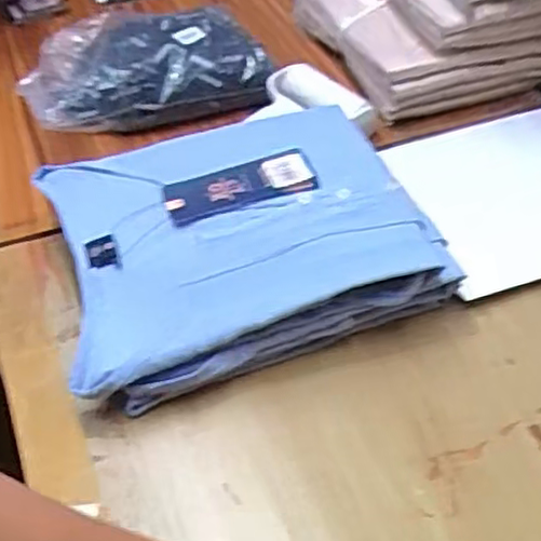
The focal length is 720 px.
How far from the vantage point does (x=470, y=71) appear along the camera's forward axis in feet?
2.47

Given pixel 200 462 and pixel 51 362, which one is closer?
pixel 200 462

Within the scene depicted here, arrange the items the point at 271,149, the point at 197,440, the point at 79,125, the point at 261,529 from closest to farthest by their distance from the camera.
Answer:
the point at 261,529, the point at 197,440, the point at 271,149, the point at 79,125

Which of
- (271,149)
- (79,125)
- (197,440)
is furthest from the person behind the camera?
(79,125)

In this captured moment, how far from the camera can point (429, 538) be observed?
0.45m

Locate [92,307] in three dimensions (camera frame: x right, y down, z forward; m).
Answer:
(-0.131, 0.027, 0.526)

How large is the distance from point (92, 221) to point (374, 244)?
22.0cm

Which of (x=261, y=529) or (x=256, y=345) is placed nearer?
(x=261, y=529)

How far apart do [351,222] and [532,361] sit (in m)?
0.18

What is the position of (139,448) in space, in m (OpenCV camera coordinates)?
(-0.092, 0.126, 0.496)

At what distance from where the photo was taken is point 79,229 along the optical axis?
562 millimetres

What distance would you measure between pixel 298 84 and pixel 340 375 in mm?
347

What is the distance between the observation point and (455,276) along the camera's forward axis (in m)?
0.55

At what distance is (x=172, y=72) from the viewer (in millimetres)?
752

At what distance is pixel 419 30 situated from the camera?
74.5 cm

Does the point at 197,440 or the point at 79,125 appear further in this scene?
the point at 79,125

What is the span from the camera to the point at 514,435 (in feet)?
1.66

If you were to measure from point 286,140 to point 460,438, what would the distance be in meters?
0.28

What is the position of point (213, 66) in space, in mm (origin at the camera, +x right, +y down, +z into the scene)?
(-59, -209, 759)

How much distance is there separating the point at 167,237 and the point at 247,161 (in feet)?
0.32

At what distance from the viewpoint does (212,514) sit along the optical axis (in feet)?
1.52

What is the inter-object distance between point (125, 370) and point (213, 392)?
0.239 ft

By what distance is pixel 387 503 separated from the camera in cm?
46.9
